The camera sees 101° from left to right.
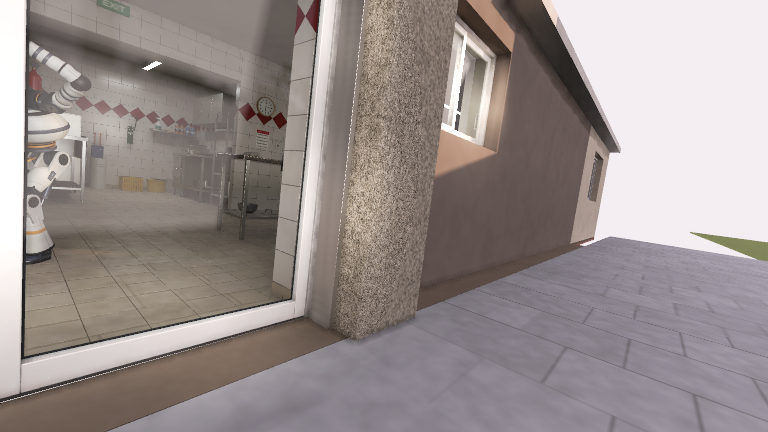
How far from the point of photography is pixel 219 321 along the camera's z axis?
135.3cm

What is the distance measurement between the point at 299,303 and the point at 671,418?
1.63m

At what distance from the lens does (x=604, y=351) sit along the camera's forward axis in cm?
173.0

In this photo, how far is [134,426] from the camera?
885 mm

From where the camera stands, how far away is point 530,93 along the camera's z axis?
3.62 meters

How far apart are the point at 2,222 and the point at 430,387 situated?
1.41 m

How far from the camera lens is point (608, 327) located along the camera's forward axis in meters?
2.10

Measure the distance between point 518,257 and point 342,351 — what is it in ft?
11.22

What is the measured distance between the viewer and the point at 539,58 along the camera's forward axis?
12.019ft

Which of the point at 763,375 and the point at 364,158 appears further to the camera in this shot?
the point at 763,375

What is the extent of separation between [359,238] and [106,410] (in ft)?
3.29

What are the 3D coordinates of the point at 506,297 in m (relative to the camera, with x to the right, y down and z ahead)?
(0.952, 0.634, 2.484)

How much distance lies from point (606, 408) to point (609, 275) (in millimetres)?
3238

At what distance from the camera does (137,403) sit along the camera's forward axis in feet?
3.17

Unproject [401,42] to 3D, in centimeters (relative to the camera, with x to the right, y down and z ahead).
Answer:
(7.8, -77.7, 143.1)

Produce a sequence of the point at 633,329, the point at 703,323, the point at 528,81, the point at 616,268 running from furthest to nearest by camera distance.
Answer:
the point at 616,268 → the point at 528,81 → the point at 703,323 → the point at 633,329

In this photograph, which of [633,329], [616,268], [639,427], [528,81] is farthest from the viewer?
[616,268]

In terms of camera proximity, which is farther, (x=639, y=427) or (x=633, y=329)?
(x=633, y=329)

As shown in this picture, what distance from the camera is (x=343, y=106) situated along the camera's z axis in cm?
152.4

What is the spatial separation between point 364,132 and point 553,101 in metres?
3.90

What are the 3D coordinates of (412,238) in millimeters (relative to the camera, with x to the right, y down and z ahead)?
(155, 122, 1734)

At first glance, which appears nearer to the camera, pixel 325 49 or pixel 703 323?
pixel 325 49

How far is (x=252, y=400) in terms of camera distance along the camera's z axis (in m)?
1.04
